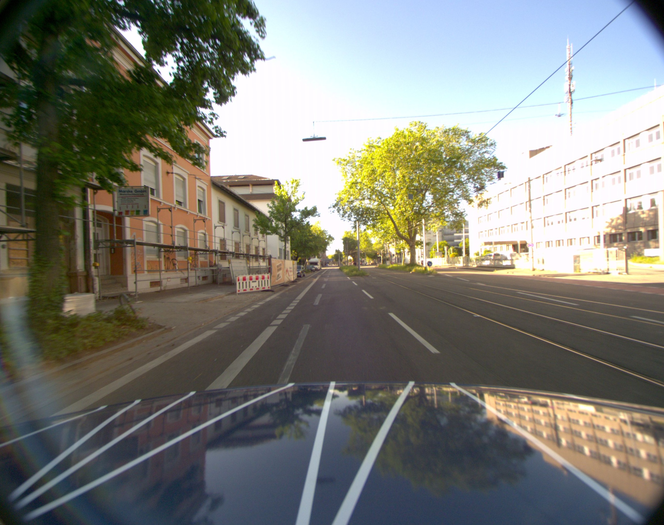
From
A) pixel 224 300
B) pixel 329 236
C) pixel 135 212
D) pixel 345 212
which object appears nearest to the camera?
pixel 135 212

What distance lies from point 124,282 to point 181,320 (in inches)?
226

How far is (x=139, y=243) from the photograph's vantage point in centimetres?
1138

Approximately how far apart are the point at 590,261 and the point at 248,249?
30969 millimetres

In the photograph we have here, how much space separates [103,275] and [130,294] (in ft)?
4.87

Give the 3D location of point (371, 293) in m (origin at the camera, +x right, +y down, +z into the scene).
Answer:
(1.96, 1.47, 12.01)

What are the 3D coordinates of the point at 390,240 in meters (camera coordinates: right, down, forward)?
(13.19, -5.73, 53.79)

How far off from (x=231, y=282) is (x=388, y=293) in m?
14.4

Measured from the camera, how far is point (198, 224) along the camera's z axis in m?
16.3

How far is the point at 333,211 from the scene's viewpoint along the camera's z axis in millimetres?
38279

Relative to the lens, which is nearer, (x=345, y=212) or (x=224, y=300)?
(x=224, y=300)

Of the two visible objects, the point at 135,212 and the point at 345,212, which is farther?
the point at 345,212

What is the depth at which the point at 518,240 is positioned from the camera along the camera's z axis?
5556cm

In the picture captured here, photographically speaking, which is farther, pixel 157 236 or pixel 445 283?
pixel 445 283

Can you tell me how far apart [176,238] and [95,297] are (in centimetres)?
603

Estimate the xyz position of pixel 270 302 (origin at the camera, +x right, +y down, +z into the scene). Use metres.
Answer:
(-2.81, 1.69, 10.49)

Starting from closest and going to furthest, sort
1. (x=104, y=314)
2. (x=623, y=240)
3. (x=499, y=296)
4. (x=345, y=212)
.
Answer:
(x=104, y=314), (x=499, y=296), (x=345, y=212), (x=623, y=240)

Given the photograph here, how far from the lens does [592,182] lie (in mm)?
41197

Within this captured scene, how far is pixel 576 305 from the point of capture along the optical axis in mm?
7888

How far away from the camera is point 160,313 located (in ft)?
26.3

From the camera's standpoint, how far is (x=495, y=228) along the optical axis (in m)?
67.0

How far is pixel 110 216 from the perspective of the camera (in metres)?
8.77

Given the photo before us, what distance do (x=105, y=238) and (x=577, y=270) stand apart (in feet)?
107
